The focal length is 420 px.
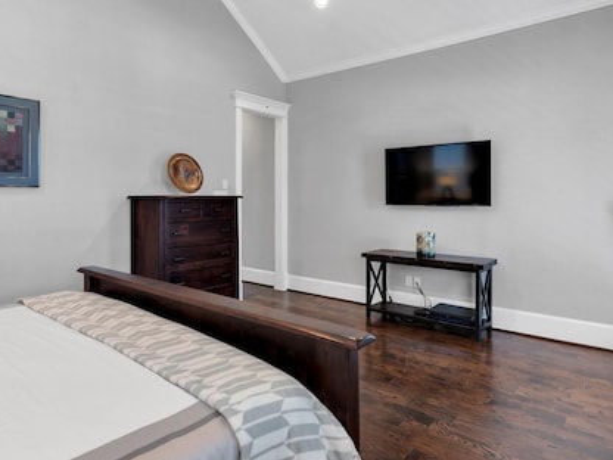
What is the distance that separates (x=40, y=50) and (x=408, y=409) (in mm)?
3594

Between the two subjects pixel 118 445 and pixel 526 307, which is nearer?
pixel 118 445

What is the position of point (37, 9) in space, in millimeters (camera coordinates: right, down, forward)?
(-2045, -1675, 3000)

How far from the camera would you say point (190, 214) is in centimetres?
361

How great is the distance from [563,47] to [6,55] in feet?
14.5

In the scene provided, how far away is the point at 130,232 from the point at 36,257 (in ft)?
2.60

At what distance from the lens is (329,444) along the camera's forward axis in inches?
50.1

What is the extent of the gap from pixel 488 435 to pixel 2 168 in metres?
3.50

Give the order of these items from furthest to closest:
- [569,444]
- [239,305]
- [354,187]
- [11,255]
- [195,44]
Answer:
[354,187] > [195,44] > [11,255] > [569,444] > [239,305]

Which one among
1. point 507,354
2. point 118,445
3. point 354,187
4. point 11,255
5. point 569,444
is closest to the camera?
point 118,445

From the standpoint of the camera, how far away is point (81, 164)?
10.9 ft

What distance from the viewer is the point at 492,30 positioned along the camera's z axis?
155 inches

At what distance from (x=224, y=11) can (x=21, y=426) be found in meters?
4.56

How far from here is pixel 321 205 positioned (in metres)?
5.30

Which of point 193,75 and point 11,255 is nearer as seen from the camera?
point 11,255

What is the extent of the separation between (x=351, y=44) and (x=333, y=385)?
4.17 meters

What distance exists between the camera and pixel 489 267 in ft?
12.7

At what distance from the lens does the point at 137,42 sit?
3669 millimetres

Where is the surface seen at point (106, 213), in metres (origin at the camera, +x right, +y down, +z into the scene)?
(-1.72, -0.15, 3.53)

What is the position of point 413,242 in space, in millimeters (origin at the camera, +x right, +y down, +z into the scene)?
(1132, 124, 4594)

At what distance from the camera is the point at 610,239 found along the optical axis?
3.54 m

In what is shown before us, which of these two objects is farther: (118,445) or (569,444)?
(569,444)

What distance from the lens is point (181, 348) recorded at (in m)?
1.47
